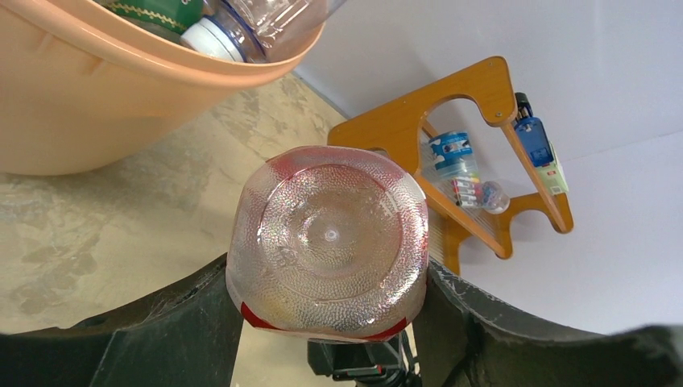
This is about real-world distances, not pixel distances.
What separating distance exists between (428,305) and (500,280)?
84.3 cm

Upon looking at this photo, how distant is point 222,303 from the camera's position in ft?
0.351

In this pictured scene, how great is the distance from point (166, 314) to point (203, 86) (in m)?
0.118

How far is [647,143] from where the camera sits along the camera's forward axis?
2.481 ft

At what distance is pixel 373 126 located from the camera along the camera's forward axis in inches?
22.31

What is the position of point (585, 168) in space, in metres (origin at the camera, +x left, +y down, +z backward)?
(-0.568, -0.067, -0.814)

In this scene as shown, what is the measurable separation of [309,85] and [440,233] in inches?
20.42

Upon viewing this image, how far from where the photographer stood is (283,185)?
4.36 inches

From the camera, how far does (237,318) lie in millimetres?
121

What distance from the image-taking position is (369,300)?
100mm

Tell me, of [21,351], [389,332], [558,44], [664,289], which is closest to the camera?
[21,351]

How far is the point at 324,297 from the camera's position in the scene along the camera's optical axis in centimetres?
10.0

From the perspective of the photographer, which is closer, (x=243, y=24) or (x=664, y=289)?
(x=243, y=24)

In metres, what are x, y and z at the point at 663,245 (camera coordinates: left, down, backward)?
(-0.634, 0.096, -0.687)

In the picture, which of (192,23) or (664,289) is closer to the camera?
(192,23)

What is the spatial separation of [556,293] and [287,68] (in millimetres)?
817

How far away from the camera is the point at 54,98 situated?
160 millimetres
